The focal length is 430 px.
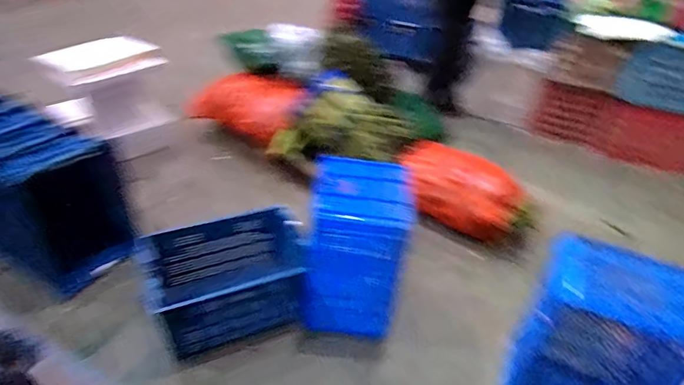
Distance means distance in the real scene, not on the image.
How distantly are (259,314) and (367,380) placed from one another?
19.12 inches

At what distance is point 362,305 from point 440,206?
63.0cm

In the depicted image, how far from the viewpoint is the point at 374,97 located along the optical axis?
257.2 cm

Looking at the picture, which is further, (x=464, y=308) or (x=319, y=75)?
(x=319, y=75)

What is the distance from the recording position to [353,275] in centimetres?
168.0

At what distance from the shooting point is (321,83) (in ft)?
8.218

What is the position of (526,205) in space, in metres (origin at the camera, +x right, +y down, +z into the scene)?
(0.906, 0.062, 2.119)

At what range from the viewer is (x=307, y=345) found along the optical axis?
1689mm

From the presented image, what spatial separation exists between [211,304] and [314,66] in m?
1.626

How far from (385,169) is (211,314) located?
84.8 centimetres

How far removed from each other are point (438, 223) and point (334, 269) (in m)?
0.684

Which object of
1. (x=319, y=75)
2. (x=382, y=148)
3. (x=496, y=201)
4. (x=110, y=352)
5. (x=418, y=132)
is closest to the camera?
(x=110, y=352)

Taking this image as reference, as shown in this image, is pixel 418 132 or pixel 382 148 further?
pixel 418 132

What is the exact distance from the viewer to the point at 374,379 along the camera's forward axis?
1666 millimetres

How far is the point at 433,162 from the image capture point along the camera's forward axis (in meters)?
2.154

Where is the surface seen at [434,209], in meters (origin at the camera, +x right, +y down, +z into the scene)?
(0.442, 0.083, 2.060)

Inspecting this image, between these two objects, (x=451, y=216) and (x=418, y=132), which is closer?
(x=451, y=216)

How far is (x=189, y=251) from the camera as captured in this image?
1856 millimetres

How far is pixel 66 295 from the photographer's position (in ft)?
6.224

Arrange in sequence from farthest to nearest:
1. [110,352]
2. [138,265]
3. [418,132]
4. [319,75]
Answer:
1. [418,132]
2. [319,75]
3. [138,265]
4. [110,352]

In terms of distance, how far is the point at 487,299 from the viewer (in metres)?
2.274

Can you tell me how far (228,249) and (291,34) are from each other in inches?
57.38

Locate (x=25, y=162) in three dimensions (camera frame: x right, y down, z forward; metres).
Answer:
(-1.231, -0.116, 1.679)
